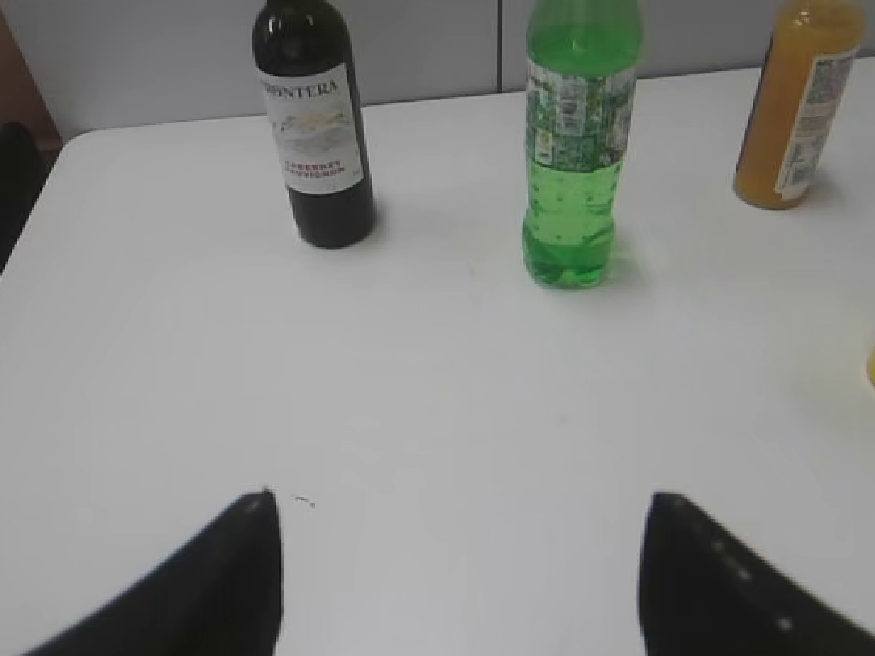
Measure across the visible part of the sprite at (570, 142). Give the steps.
True span ≈ 5.3 cm
Edges: (527, 142), (626, 144)
Apparent span = √((626 − 527)² + (144 − 142)²) = 99 px
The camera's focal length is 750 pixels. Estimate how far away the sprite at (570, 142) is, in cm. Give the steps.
Depth = focal length × true span ÷ apparent span = 750 × 5.3 ÷ 99 = 40.2 cm
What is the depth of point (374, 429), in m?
0.412
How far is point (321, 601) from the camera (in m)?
0.345
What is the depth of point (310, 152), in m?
0.465
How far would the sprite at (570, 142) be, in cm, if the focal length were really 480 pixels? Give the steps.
Depth = focal length × true span ÷ apparent span = 480 × 5.3 ÷ 99 = 25.7 cm
